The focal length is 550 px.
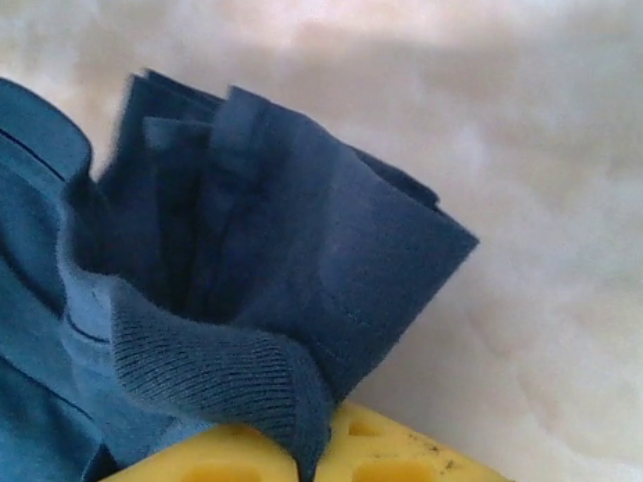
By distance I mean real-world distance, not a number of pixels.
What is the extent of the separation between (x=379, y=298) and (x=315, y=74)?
0.494ft

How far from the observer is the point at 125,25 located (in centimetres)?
25.4

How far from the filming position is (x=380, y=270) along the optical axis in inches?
3.07

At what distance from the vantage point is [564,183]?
170 mm

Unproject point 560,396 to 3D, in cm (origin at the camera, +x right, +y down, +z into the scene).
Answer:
(7.0, 4.6, 16.2)

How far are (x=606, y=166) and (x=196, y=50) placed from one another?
16.9 centimetres

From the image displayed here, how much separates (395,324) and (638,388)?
0.368 ft

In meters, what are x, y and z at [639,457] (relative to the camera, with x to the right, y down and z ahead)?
(0.087, 0.060, 0.153)

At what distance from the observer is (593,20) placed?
173 mm

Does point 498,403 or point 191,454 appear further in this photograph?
point 498,403

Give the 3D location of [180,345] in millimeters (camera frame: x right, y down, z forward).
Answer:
(-20, 15, 76)

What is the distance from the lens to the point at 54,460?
0.551 ft

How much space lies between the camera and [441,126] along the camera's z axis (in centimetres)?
18.8

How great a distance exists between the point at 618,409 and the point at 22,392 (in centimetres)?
17.7

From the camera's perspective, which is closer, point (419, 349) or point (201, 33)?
point (419, 349)

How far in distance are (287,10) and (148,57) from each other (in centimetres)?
7.1

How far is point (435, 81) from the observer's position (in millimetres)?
191

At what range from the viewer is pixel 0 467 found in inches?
6.58

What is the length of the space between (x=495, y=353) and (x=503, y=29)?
108mm

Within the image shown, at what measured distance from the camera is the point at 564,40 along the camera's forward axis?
176 millimetres

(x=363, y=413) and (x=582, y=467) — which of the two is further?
(x=582, y=467)

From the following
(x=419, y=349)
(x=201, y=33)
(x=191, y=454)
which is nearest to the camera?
(x=191, y=454)

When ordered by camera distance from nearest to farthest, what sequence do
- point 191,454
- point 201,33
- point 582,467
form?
1. point 191,454
2. point 582,467
3. point 201,33
